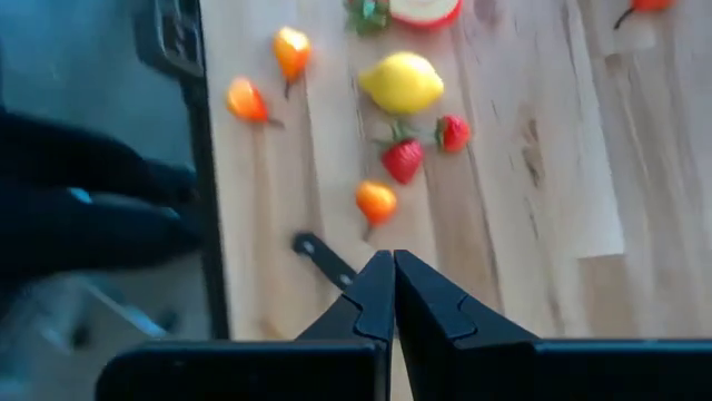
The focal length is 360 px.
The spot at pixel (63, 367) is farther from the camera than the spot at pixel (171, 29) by 80.3 centimetres.
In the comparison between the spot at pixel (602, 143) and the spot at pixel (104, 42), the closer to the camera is the spot at pixel (602, 143).
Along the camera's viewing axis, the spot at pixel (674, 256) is 24.6 centimetres out.
